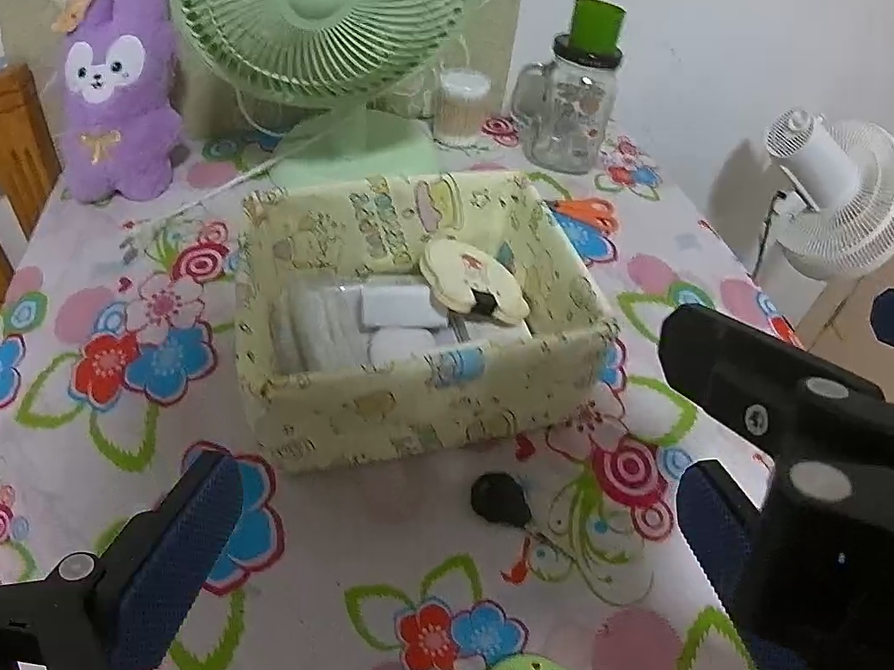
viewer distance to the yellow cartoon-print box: 10.5 inches.
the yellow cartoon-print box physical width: 7.7 inches.
